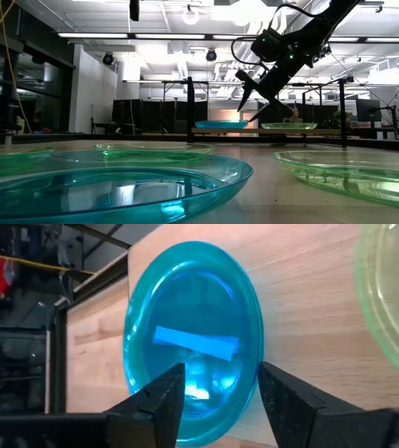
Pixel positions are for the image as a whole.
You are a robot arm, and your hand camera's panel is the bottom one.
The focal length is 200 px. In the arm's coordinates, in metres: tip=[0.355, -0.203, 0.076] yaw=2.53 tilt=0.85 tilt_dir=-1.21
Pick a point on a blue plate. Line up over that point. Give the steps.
Blue plate: pixel (193, 299)
Going straight down, the gripper lands at: (250, 367)
Error right in the image ≈ -0.051 m
Error up in the image ≈ 0.053 m
Image right, in the arm's axes = (cos(yaw), sin(yaw)) = (cos(2.53), sin(2.53)) = (-0.819, 0.574)
Image up, in the arm's axes = (-sin(yaw), cos(yaw)) = (-0.574, -0.819)
Move = error right * image right + error up * image up = -0.051 * (-0.819, 0.574) + 0.053 * (-0.574, -0.819) = (0.011, -0.073) m
Target = tip + move = (0.355, -0.203) + (0.011, -0.073) = (0.366, -0.276) m
Length of the move = sqrt(0.011^2 + (-0.073)^2) = 0.074 m
Lined up to begin with (within 0.02 m)? 0.074 >= 0.02, so no
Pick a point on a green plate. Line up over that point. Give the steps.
Green plate: pixel (380, 298)
Going straight down, the gripper lands at: (250, 367)
Error right in the image ≈ 0.064 m
Error up in the image ≈ 0.035 m
Image right, in the arm's axes = (cos(yaw), sin(yaw)) = (cos(2.53), sin(2.53)) = (-0.819, 0.574)
Image up, in the arm's axes = (-sin(yaw), cos(yaw)) = (-0.574, -0.819)
Move = error right * image right + error up * image up = 0.064 * (-0.819, 0.574) + 0.035 * (-0.574, -0.819) = (-0.073, 0.008) m
Target = tip + move = (0.355, -0.203) + (-0.073, 0.008) = (0.282, -0.195) m
Length of the move = sqrt((-0.073)^2 + 0.008^2) = 0.073 m
Lined up to begin with (within 0.02 m)? 0.073 >= 0.02, so no
